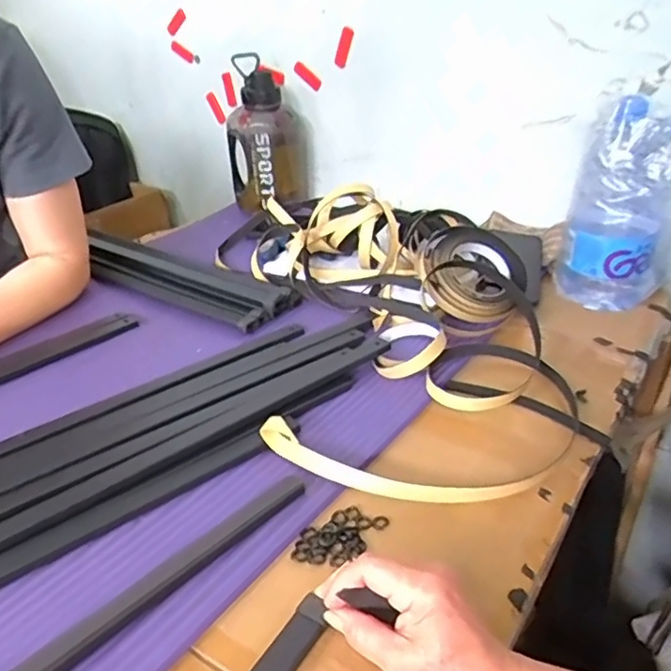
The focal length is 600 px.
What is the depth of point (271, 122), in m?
1.005
